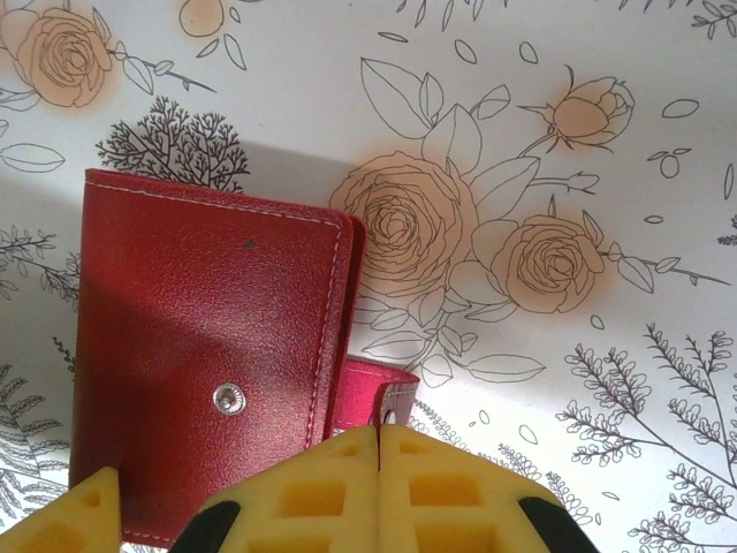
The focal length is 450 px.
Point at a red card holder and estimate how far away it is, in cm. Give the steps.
Location: (215, 373)
Edge pixels: (78, 355), (401, 371)
Span in pixels = sqrt((401 - 78)**2 + (371 - 355)**2) = 323 px
Actual span ~ 8.8 cm
Depth = focal length * actual span / span in pixels = 450 * 8.8 / 323 = 12.3 cm
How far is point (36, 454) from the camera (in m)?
0.148
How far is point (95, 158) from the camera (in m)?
0.130
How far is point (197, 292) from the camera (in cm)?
11.1
